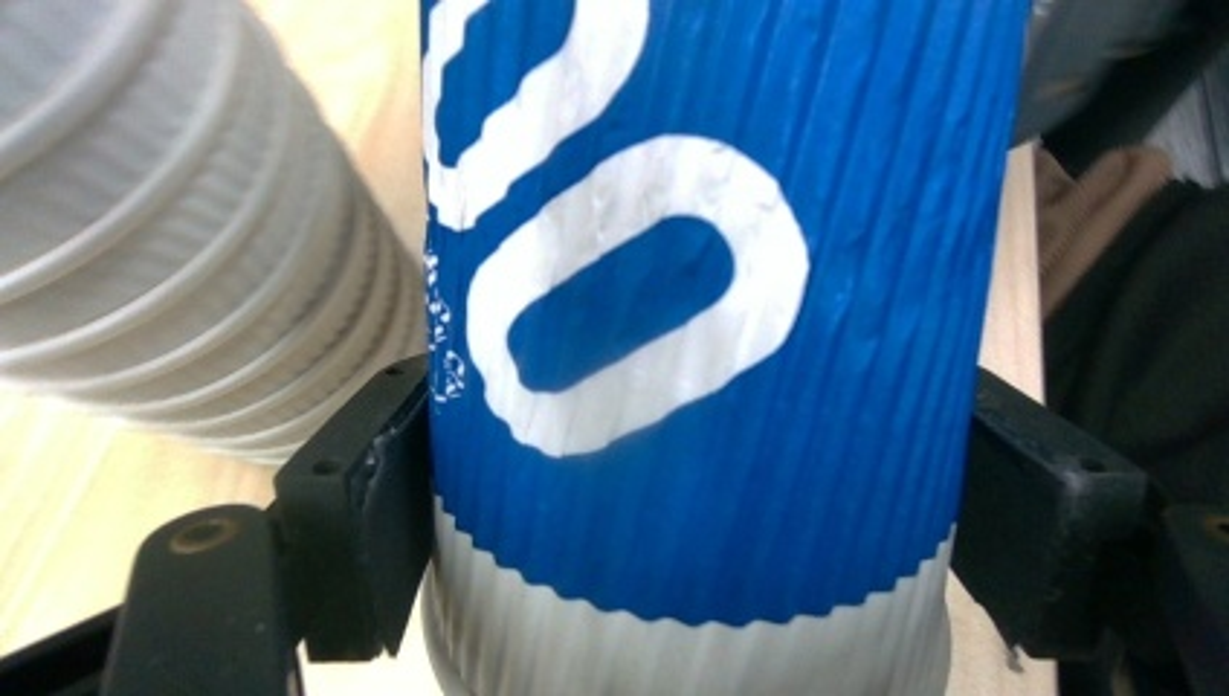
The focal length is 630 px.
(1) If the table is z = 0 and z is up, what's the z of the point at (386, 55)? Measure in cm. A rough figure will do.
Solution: 0 cm
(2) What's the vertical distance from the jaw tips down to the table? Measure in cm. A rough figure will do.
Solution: 7 cm
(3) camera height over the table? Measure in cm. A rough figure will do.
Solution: 18 cm
